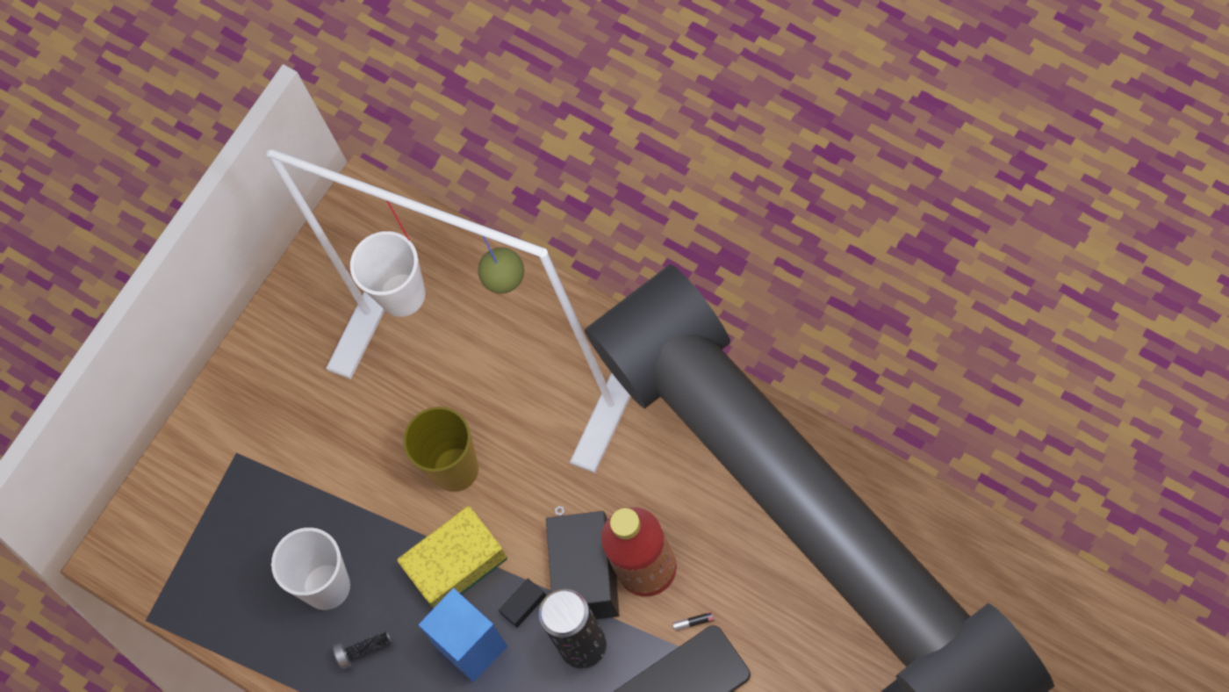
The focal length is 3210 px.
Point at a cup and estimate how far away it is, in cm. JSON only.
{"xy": [312, 568], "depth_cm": 359.9}
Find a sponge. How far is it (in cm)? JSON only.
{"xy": [453, 557], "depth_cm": 354.4}
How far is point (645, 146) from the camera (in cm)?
471.9
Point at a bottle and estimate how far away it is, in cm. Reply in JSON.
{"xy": [639, 551], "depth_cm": 342.0}
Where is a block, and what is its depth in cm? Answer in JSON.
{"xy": [463, 635], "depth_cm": 346.0}
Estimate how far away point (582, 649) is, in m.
3.450
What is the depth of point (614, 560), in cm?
343.4
